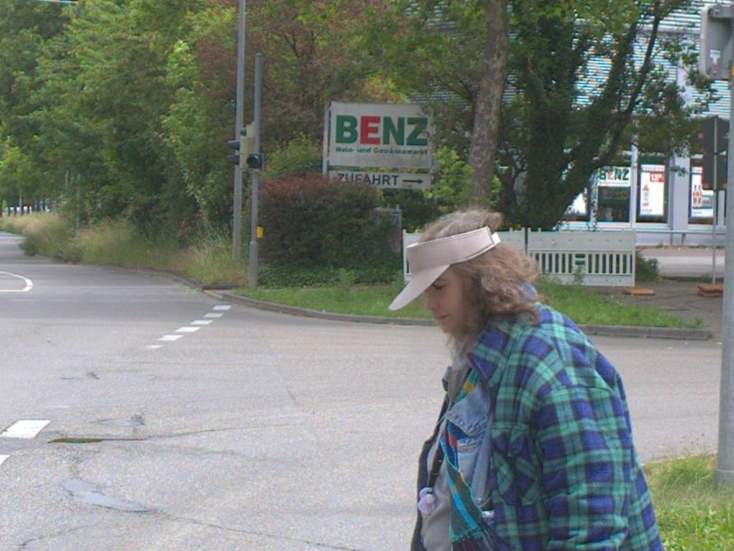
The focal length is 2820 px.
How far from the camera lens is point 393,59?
5257 cm

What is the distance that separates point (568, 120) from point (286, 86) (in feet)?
19.4

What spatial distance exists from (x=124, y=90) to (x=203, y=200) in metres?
3.58

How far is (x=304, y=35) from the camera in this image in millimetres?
57665

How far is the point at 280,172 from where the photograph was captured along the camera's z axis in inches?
2019

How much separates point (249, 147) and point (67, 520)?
149 ft

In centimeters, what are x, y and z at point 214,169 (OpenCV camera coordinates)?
(-338, -234, 6257)

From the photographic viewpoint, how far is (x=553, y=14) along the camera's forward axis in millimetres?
50603

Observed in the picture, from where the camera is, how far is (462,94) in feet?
181

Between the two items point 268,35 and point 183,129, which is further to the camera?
point 183,129

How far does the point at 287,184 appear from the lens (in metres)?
54.7

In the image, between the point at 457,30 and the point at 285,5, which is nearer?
the point at 457,30

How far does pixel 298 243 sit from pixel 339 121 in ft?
21.3

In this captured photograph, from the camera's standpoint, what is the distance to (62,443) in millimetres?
18342

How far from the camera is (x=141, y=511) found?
14421 mm

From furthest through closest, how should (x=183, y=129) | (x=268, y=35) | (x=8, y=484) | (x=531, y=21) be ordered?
1. (x=183, y=129)
2. (x=268, y=35)
3. (x=531, y=21)
4. (x=8, y=484)

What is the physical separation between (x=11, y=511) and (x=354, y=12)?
1479 inches

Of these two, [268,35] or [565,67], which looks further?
[268,35]

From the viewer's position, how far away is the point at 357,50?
194 ft

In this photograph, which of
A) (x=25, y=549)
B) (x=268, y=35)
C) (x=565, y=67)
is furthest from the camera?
(x=268, y=35)

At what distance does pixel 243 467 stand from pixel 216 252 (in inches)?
1911

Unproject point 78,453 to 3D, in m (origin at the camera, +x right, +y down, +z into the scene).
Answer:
(-1.81, 1.11, 17.61)

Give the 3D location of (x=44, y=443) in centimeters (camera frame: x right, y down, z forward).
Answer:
(-209, 108, 1820)
